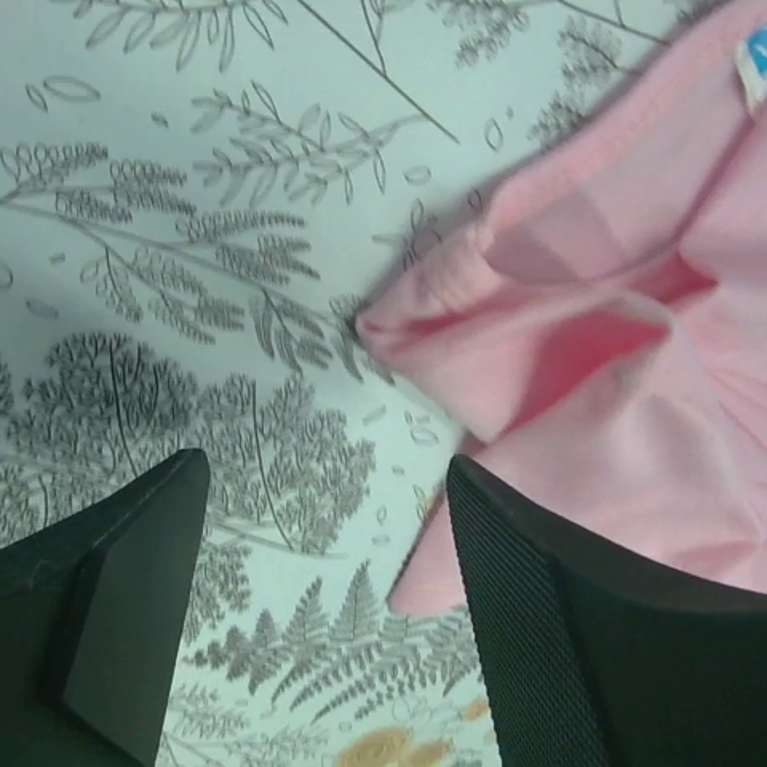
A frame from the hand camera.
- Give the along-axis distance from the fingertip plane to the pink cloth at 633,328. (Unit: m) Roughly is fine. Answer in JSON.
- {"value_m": 0.04}
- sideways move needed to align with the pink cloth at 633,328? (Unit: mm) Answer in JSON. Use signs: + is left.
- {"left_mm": -87}
